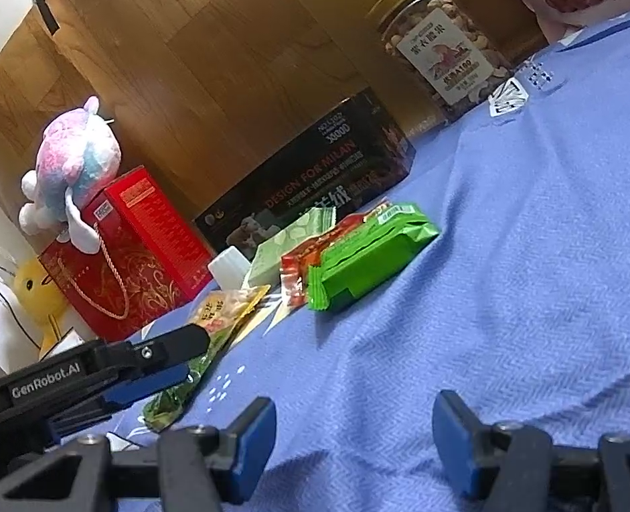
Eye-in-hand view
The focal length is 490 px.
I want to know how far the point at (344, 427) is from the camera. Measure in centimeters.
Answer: 16.5 cm.
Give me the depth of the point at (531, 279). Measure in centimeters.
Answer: 17.6 cm.
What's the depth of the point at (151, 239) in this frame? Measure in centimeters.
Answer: 65.3 cm.
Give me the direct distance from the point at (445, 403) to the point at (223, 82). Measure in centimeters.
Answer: 61.7 cm.
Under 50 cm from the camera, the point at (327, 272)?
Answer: Yes.
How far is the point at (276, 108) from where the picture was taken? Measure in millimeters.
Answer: 655 mm.
